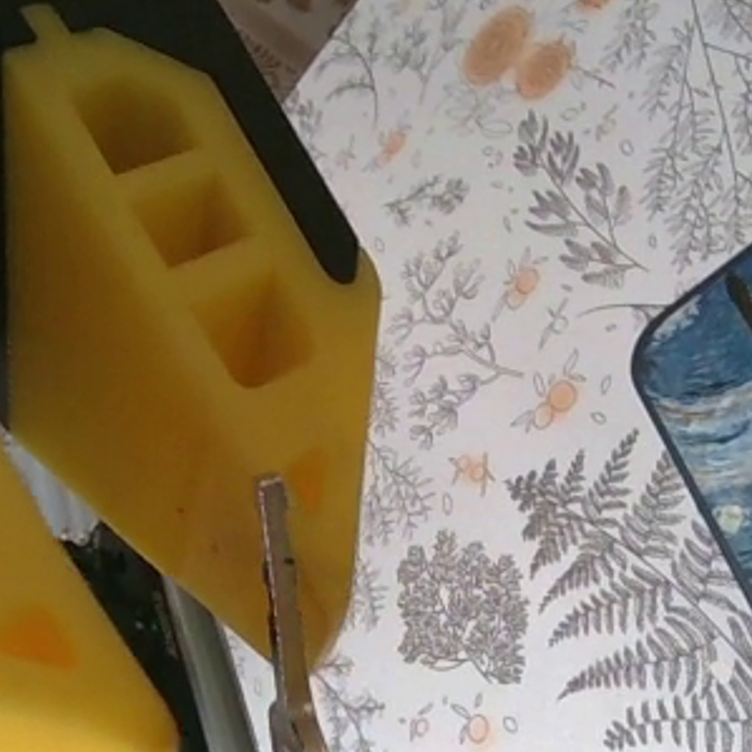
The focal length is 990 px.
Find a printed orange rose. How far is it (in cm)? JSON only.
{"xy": [499, 46], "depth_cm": 45.4}
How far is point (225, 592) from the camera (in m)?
0.104
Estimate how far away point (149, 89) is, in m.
0.097
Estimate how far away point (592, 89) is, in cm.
39.9
